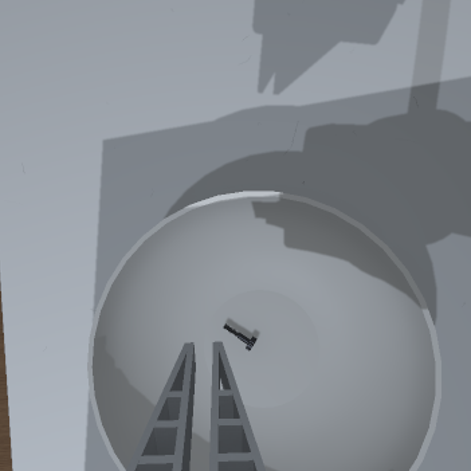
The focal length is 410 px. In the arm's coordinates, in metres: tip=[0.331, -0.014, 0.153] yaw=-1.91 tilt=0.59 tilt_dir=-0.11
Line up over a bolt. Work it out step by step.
Bolt: at (242, 337)
Spot straight below the gripper: (242, 318)
Offset right in the image: about 0.001 m
Offset up in the image: about -0.011 m
Image right, in the arm's axes = (cos(yaw), sin(yaw)) = (cos(-1.91), sin(-1.91)) = (-0.333, -0.943)
Image up, in the arm's axes = (-sin(yaw), cos(yaw)) = (0.943, -0.333)
Move = offset right * image right + offset up * image up = 0.001 * (-0.333, -0.943) + (-0.011) * (0.943, -0.333) = (-0.011, 0.003) m
Goal = tip + move = (0.331, -0.014) + (-0.011, 0.003) = (0.320, -0.011) m
Distance to move = sqrt((-0.011)^2 + 0.003^2) = 0.011 m
Lined up before the move (within 0.02 m)? 0.011 < 0.02, so yes
